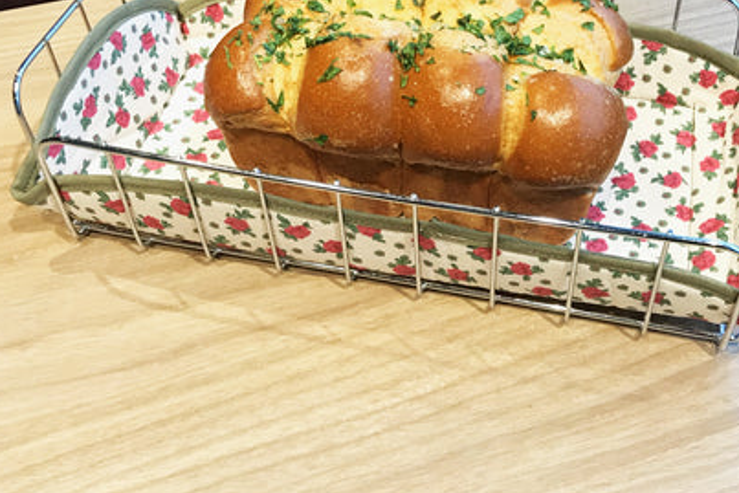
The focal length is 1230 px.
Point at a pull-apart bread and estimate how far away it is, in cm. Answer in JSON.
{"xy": [426, 85], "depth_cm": 51.4}
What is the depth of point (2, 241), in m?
0.576
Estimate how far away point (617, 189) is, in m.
0.573
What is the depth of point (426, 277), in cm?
53.9
